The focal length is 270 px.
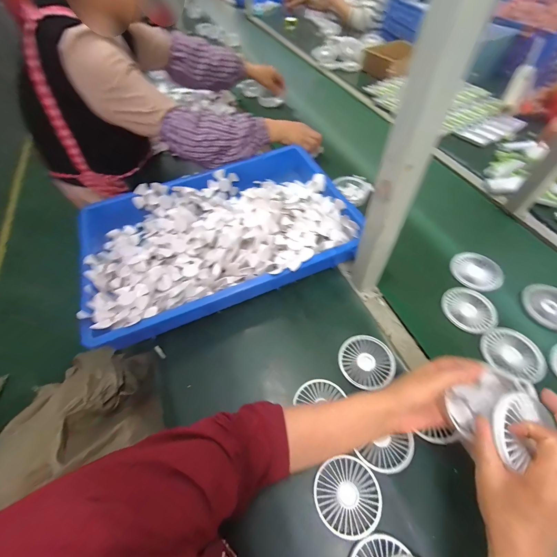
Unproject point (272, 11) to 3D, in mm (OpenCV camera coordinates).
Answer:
(-37, -1721, 1767)

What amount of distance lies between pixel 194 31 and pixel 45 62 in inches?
57.64

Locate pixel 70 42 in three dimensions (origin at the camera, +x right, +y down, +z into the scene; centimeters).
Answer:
(-43.2, -48.9, 56.9)

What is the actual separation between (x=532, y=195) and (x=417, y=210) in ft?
0.76

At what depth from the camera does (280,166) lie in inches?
28.55

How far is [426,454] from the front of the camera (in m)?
0.39

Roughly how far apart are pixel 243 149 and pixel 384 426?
67.7 cm

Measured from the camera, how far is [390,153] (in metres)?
0.34

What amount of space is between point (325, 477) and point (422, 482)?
0.13 metres

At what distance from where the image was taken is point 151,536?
18.4cm

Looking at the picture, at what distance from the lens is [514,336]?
0.48 meters

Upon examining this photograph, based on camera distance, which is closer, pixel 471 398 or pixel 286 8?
pixel 471 398

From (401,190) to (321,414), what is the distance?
30.7cm

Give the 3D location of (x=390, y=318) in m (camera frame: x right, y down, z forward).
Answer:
(0.212, 0.076, 0.521)

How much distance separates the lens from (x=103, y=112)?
23.24 inches

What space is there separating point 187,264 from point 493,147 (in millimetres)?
942

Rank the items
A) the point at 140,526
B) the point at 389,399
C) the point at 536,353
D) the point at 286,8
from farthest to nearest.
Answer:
the point at 286,8 → the point at 536,353 → the point at 389,399 → the point at 140,526

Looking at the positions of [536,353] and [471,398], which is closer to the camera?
[471,398]

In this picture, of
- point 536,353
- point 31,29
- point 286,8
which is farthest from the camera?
point 286,8

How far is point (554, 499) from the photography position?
0.780 feet

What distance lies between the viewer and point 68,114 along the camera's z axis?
2.219 feet

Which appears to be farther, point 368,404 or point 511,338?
point 511,338

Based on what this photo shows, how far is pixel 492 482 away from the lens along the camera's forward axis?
0.27m
